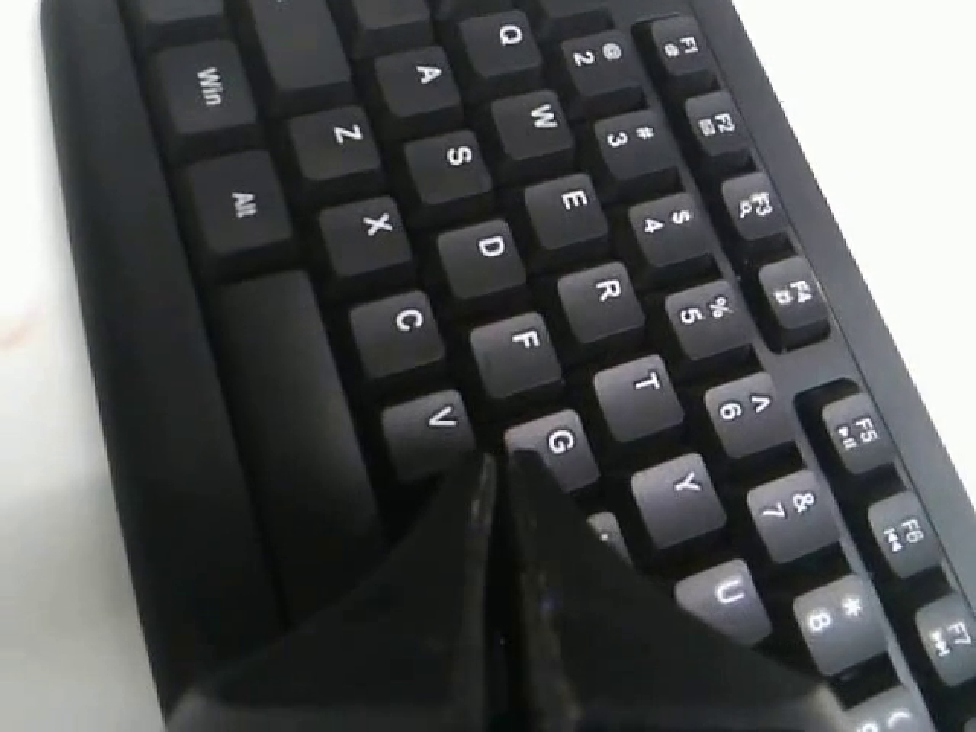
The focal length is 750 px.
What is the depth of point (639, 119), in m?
0.153
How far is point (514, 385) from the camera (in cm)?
13.3
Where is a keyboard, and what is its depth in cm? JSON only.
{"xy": [388, 237], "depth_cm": 13.7}
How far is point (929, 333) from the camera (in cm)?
18.0
